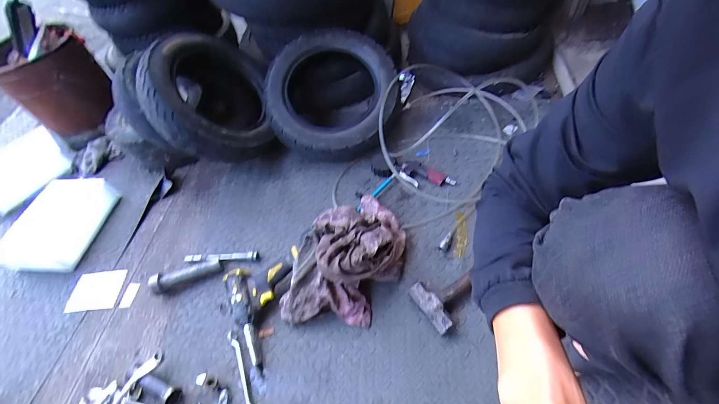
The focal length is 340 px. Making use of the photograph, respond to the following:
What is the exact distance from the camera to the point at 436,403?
0.61 meters

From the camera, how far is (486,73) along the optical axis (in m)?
0.95

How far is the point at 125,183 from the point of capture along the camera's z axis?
1.07 meters

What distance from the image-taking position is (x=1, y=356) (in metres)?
0.77

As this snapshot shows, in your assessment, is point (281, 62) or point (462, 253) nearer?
point (462, 253)

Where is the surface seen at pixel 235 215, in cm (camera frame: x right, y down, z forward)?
(-35.1, 4.0, 95.5)

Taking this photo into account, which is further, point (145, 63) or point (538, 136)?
point (145, 63)

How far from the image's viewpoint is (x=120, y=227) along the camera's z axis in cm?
97.7

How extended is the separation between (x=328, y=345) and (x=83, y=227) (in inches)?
30.53

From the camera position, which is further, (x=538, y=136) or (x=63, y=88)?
(x=63, y=88)

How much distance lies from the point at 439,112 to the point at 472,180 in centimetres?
30.1

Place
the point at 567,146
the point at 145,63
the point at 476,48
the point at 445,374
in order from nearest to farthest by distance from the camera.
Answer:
1. the point at 567,146
2. the point at 445,374
3. the point at 145,63
4. the point at 476,48

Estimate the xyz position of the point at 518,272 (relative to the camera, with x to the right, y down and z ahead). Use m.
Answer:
(0.148, 0.065, 0.313)

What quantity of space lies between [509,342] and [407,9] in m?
1.08

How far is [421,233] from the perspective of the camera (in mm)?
807

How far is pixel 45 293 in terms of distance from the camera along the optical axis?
865 mm

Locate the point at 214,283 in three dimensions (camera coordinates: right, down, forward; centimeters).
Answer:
(-35.0, 19.7, 81.4)

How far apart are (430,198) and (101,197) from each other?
0.93 meters

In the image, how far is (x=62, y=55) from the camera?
39.28 inches

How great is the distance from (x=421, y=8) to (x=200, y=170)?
785 millimetres

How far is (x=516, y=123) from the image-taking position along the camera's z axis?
3.006 feet

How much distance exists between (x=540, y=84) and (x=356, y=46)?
52.1 centimetres

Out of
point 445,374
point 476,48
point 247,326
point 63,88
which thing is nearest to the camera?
point 445,374
